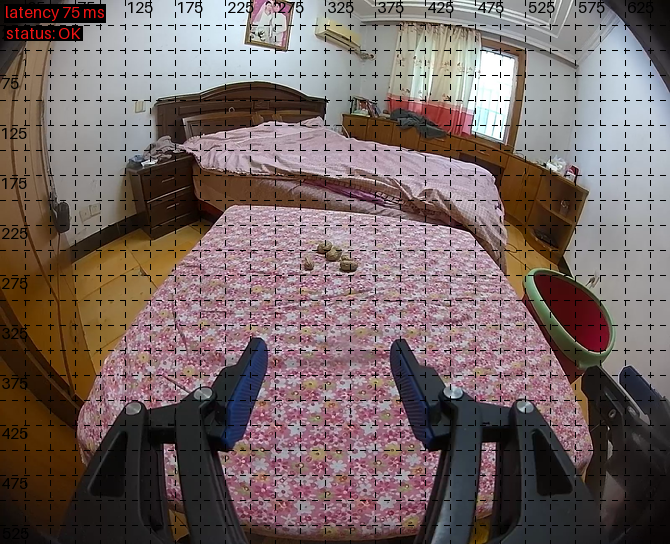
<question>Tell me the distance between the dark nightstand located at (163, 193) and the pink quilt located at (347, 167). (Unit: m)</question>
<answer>About 1.22m apart.</answer>
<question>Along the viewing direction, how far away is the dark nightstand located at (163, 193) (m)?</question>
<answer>The camera is 1.38m from the dark nightstand located at (163, 193).</answer>
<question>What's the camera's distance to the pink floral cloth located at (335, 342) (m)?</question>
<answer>About 0.26m from the camera.</answer>
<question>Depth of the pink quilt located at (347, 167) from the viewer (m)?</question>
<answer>1.08m from the camera.</answer>
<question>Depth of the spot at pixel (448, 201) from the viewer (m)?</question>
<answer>Its depth is about 0.81m.</answer>
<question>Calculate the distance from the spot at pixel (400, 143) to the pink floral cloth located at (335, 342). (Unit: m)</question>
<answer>Just about 3.32m.</answer>
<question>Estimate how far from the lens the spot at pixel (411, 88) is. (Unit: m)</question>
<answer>Maybe 2.69m.</answer>
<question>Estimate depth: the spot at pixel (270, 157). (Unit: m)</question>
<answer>1.31m from the camera.</answer>
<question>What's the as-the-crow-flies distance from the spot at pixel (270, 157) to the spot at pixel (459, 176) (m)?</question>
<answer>I get 1.13m.</answer>
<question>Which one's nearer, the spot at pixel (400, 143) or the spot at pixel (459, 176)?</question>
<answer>The spot at pixel (459, 176) is closer.</answer>
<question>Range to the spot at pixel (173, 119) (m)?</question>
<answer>1.40m or so.</answer>
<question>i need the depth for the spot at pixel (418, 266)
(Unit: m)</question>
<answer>About 0.40m.</answer>
